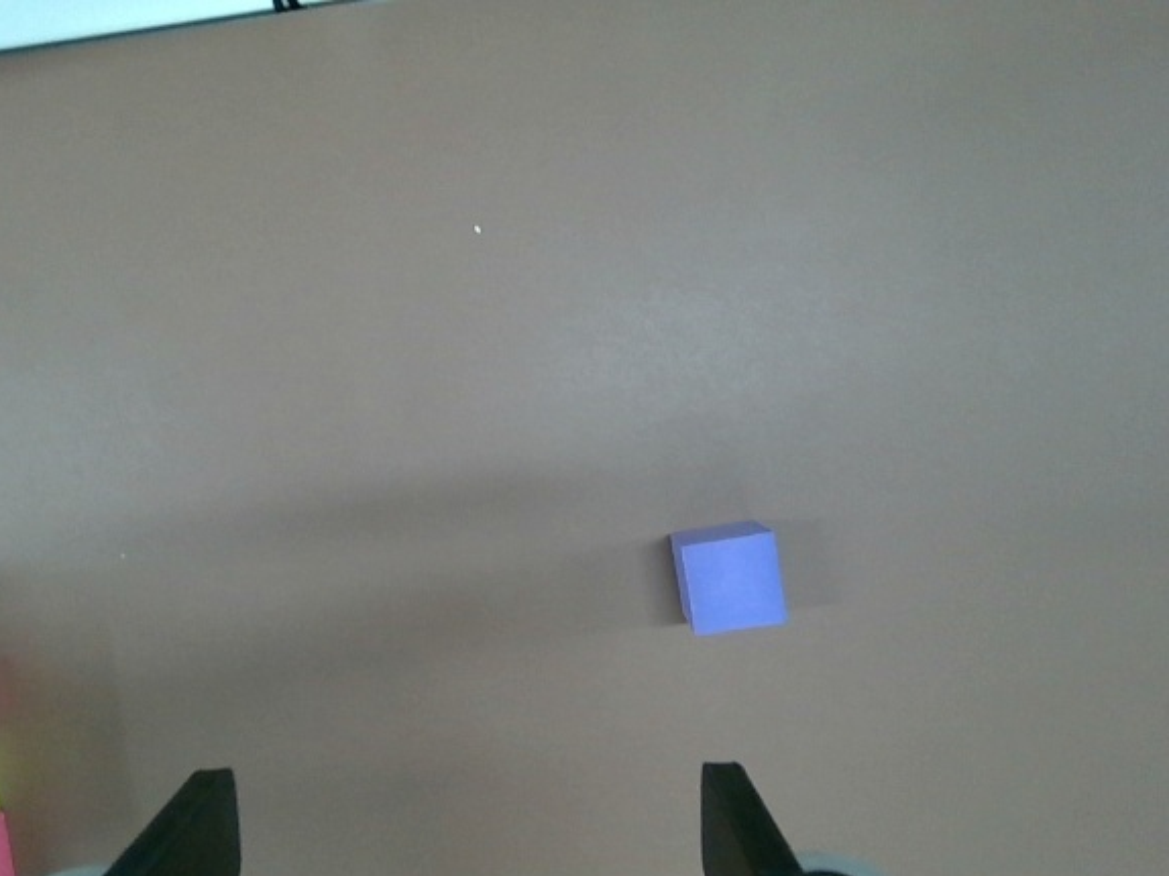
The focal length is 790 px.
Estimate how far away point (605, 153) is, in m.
0.541
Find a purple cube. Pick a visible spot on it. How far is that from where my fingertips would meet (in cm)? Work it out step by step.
Where the fingertips would meet: at (470, 779), depth ≈ 16.4 cm
Purple cube: at (728, 565), depth ≈ 50.4 cm
Forward = object depth − fingertip depth = 50.4 − 16.4 = 34.0 cm
Right of the fingertips ≈ 14.2 cm
Down from the fingertips ≈ -1.3 cm
Straight-line distance = √(forward² + right² + down²) = √(34.0² + 14.2² + (-1.3)²) = 36.9 cm
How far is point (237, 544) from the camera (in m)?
0.583
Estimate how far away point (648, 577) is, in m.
0.567
